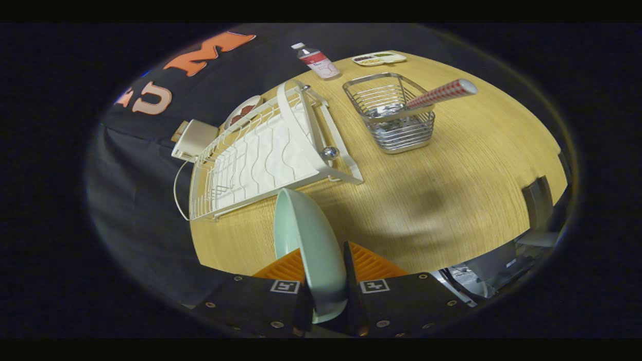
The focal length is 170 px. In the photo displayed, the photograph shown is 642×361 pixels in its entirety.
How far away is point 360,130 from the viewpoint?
0.272 metres

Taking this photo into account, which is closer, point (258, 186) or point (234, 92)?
point (258, 186)

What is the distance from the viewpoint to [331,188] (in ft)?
0.870

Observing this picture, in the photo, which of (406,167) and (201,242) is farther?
(201,242)

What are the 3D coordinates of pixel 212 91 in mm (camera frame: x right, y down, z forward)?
(-478, -453, 526)

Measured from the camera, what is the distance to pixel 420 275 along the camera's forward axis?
2.62 inches

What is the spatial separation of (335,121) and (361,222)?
0.217 metres

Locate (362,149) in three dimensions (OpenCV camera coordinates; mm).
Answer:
(66, -58, 259)

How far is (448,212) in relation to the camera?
166mm

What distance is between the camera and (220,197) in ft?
1.347

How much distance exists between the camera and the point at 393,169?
0.733ft

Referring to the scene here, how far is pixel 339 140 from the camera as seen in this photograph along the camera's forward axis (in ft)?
0.886

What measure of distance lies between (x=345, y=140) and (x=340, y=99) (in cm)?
12.5

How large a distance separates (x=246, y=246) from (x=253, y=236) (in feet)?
0.135

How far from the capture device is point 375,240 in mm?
205

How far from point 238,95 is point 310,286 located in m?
0.801

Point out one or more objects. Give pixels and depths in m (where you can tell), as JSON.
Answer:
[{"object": "wooden counter", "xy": [455, 190], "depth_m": 0.169}, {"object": "bowl", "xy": [242, 111], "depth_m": 0.515}, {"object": "silver wire basket", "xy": [395, 116]}, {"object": "small cream box", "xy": [195, 139], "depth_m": 0.493}, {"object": "white wire dish rack", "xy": [264, 156]}, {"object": "small flat white tray", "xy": [379, 58]}]

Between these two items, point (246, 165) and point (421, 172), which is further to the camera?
point (246, 165)
